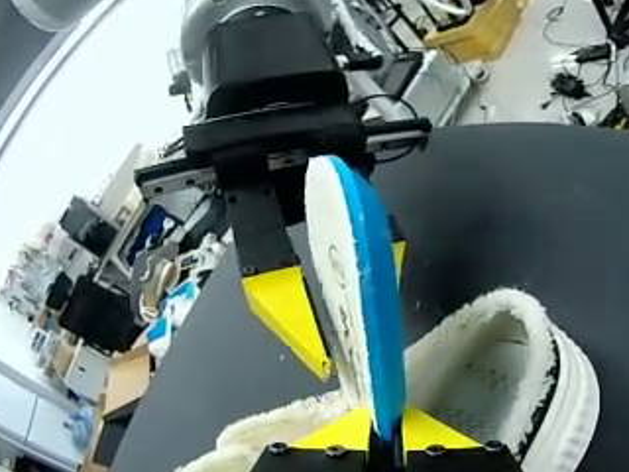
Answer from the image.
Q: I want to know how far pixel (99, 77) is from the camera. Give it in cm. Reply in plain English.
A: 394.0 centimetres or so.
Q: How much extra depth does pixel (451, 341) have over the thin insole located at (346, 268)? Give it in cm. Reply in plain English.
A: Something like 4.9 centimetres.
Q: does pixel (185, 288) sit closer to the lens than pixel (622, 437) does
A: No
Q: Say whether pixel (476, 174) is located less than 60 centimetres from the camera that shot this.
A: Yes
Q: Estimate how far from the lens pixel (67, 235) is. Give it in cm. Reply in plain English.
A: Close to 389.7 centimetres.
Q: Estimate how far from the lens pixel (388, 441) is. Give it in cm. Reply in plain English.
A: Pixel (388, 441) sits about 9.4 centimetres away.
Q: Measure how far the thin insole located at (346, 268) and pixel (476, 174) are from each other. Give it in cm. Reply in plain English.
A: My estimate is 21.5 centimetres.
